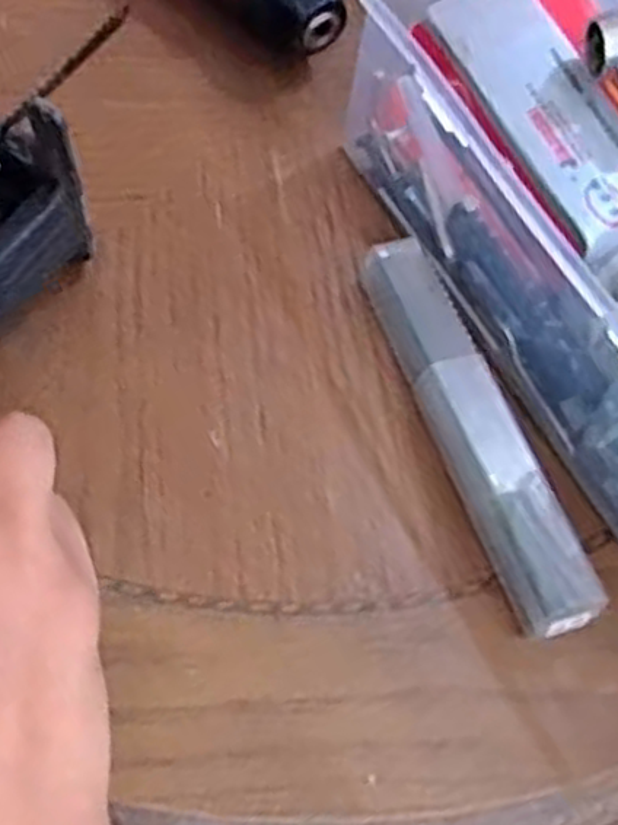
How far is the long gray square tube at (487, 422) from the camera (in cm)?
32.7
